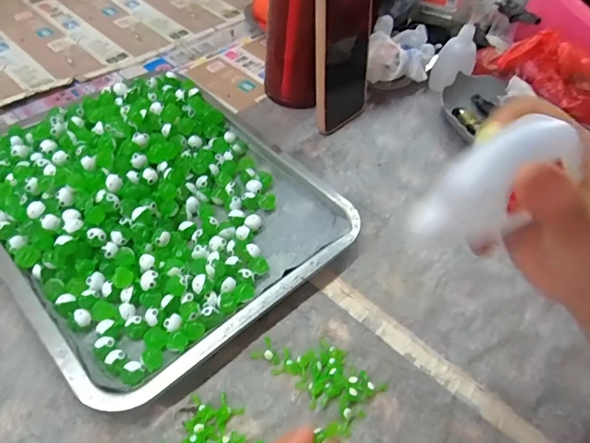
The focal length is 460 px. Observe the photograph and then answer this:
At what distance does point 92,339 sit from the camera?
324 millimetres

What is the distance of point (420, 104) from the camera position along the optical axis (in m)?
0.554

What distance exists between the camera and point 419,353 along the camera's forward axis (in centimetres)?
34.9

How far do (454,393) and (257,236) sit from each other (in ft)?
0.639

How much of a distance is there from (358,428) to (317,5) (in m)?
0.351

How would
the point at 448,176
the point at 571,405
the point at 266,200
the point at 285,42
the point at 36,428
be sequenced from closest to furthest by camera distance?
1. the point at 448,176
2. the point at 36,428
3. the point at 571,405
4. the point at 266,200
5. the point at 285,42

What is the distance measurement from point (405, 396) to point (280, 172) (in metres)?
0.227

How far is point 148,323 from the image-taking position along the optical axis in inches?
12.90

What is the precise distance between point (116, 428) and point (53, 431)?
38 millimetres

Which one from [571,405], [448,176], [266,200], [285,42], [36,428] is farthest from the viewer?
[285,42]

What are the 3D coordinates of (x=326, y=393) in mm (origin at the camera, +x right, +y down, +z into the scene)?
(21, 118, 316)

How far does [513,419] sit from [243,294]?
210mm

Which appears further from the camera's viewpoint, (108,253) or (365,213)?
(365,213)

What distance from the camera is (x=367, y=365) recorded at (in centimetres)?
33.7

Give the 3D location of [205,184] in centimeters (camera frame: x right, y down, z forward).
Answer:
(-8.3, -3.4, 42.3)

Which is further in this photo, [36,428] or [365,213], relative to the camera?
[365,213]

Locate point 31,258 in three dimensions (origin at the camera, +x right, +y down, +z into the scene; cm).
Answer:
(-20.3, 2.9, 34.4)

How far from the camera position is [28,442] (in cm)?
28.1

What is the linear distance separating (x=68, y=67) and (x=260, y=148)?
0.918ft

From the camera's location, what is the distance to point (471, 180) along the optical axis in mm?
198

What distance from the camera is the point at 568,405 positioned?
33.5 centimetres

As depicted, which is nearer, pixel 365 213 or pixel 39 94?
pixel 365 213

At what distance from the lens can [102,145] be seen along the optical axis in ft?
1.291
